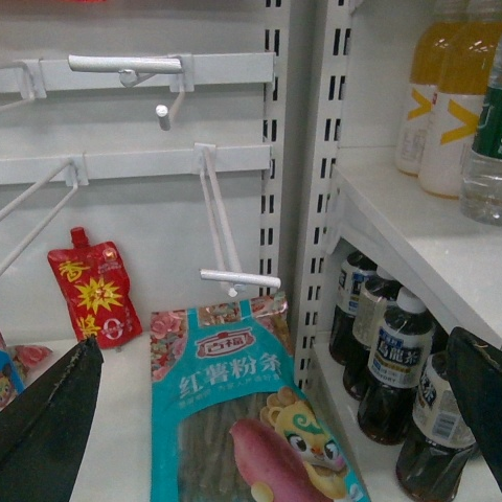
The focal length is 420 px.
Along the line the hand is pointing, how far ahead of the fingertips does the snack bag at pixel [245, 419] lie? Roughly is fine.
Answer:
8in
